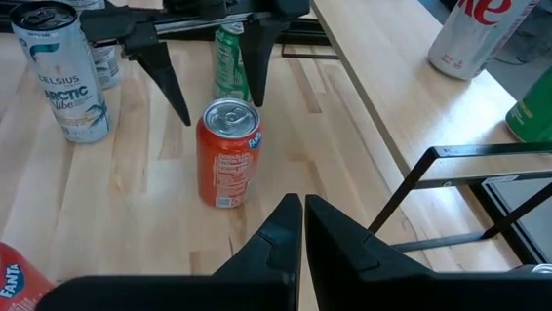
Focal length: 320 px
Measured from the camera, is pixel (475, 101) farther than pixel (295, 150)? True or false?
False
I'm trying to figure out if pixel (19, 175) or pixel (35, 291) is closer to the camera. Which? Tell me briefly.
Pretty sure it's pixel (35, 291).
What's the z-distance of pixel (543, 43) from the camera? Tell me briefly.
About 279.4 cm from the camera.
